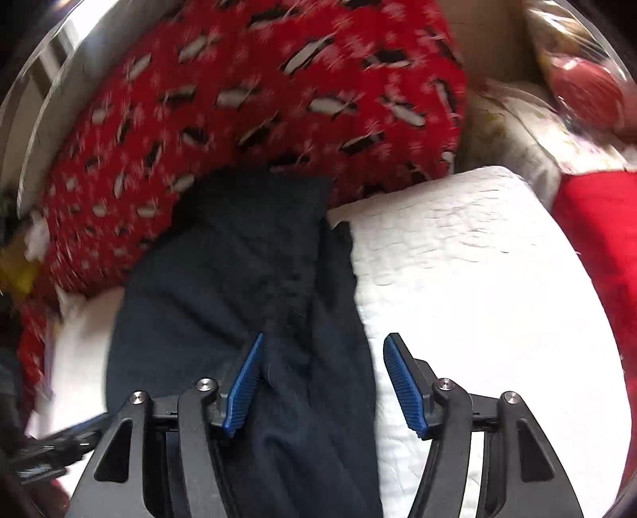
What distance separates the spot at pixel [360, 447] from the quilt at [478, 279]? Tell me briefly. ~11.3 cm
which one is more distant the quilt at [478, 279] or the spot at pixel [429, 208]
Answer in a sentence. That's the spot at pixel [429, 208].
Of the two, the spot at pixel [360, 447] and the spot at pixel [401, 270], which one is farther back? Answer in a sentence. The spot at pixel [401, 270] is further away.
Between the spot at pixel [432, 391] and the spot at pixel [329, 408], how much farther out is the latter? Answer in a sentence. The spot at pixel [329, 408] sits 3.3 cm further back.
Does the spot at pixel [466, 182] lie farther from the camera than the spot at pixel [486, 126]? no
How far does the spot at pixel [429, 208] sit from the spot at pixel [329, 408]? Tell me briefly. Around 15.5 cm.
